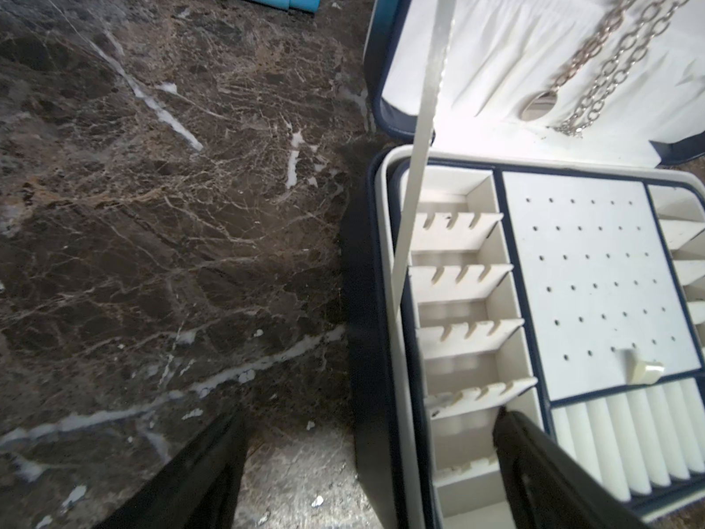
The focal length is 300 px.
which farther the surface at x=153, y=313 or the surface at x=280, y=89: surface at x=280, y=89
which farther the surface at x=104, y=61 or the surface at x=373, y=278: surface at x=104, y=61
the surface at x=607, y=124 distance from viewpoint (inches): 6
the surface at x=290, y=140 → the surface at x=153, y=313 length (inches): 5
